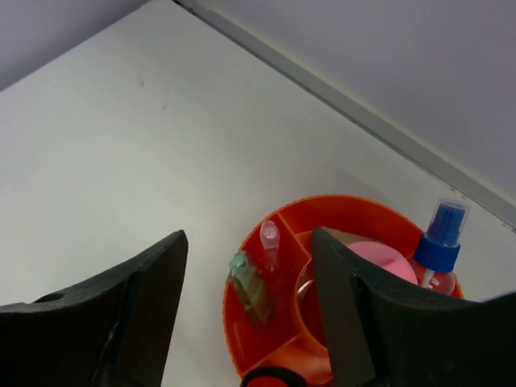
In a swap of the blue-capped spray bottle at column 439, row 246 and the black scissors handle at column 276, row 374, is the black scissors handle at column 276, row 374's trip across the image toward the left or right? right
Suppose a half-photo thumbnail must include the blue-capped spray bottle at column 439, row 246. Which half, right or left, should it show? right
